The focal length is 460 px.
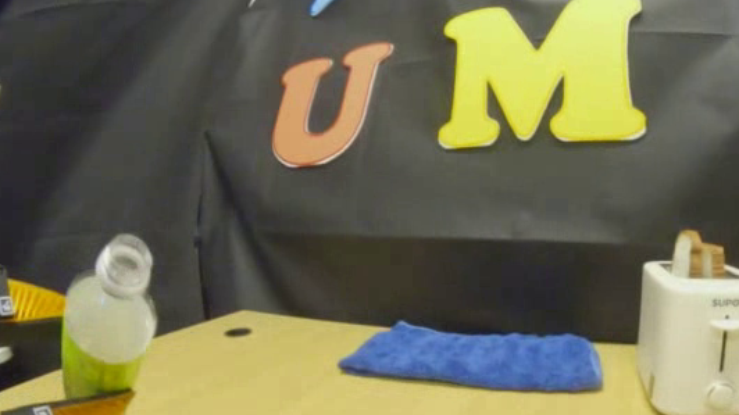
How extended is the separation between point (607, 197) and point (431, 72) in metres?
0.418

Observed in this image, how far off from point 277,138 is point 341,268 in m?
0.394

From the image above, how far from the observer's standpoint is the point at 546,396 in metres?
0.428

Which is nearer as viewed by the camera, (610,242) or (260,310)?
(610,242)

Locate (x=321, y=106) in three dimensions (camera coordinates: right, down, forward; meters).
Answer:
(-0.121, -0.247, 0.952)

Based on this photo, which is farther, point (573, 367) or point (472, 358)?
point (472, 358)

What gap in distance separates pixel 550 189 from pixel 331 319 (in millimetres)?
514

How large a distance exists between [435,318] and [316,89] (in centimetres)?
62.0

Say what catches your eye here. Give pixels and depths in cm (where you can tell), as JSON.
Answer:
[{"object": "white toaster", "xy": [706, 339], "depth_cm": 29.6}, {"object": "bottle", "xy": [103, 325]}, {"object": "folded blue cloth", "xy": [471, 356], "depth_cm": 54.9}]

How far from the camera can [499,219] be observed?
2.167 ft

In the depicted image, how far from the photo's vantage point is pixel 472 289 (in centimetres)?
67.8

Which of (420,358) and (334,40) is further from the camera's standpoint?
(334,40)

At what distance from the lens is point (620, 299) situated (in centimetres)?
53.6

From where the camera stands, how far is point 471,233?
686 mm

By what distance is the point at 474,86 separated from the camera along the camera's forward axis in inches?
28.48

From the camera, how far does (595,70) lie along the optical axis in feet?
1.924

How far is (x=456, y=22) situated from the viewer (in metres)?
0.768

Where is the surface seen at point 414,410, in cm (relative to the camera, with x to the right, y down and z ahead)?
(3.4, 24.4, 43.5)
